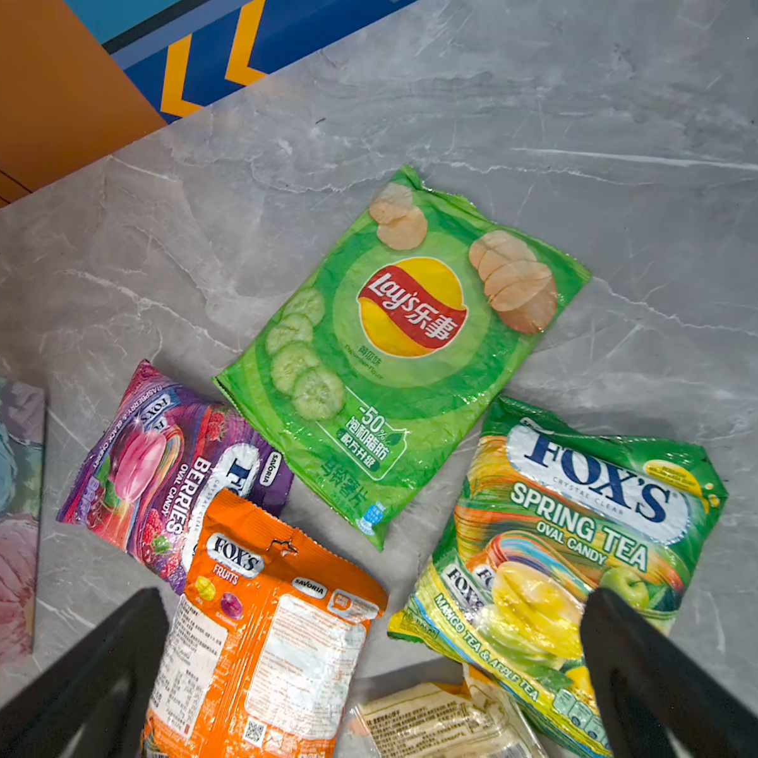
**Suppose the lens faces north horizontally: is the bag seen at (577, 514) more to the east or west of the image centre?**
east

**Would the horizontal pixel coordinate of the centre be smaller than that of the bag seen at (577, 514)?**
yes

